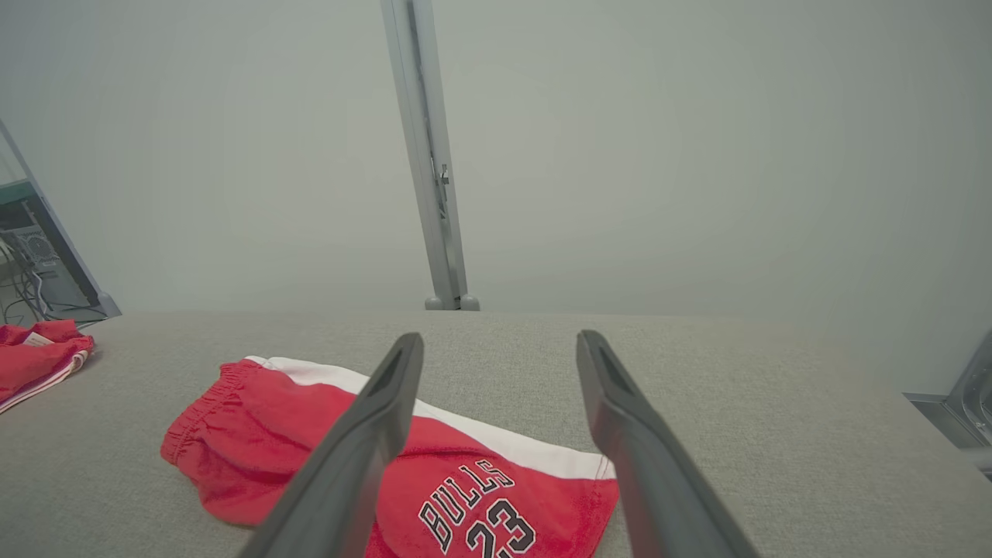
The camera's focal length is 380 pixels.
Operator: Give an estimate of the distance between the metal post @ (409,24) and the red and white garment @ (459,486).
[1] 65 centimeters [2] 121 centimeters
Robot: 1
